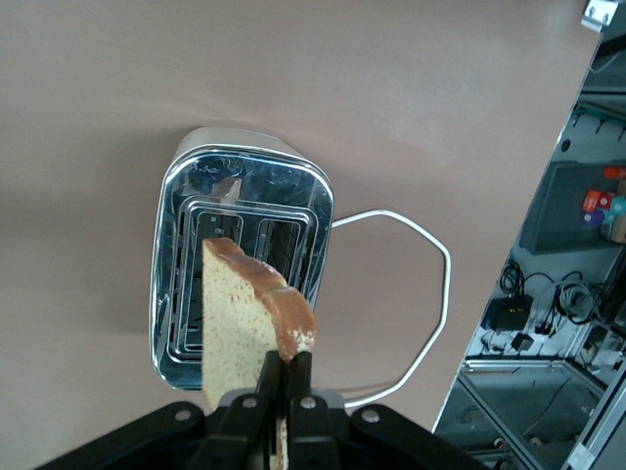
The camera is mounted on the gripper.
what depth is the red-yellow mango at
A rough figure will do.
Red-yellow mango not found

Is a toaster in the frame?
Yes

